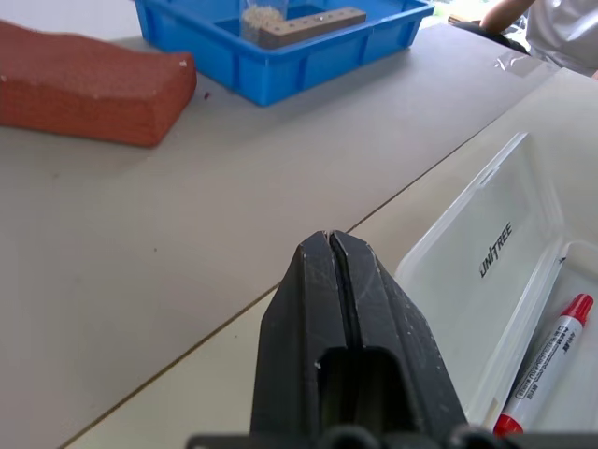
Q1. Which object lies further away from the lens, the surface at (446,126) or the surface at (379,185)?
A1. The surface at (446,126)

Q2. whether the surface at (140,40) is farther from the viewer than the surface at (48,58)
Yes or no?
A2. Yes

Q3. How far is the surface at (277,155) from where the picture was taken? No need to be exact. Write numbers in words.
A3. Thirty-two centimetres

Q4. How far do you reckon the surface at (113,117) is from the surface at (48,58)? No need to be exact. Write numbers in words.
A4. Nine centimetres

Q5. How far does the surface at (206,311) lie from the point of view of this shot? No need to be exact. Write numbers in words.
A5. Twenty-one centimetres

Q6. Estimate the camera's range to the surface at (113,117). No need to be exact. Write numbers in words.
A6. Twenty-eight centimetres

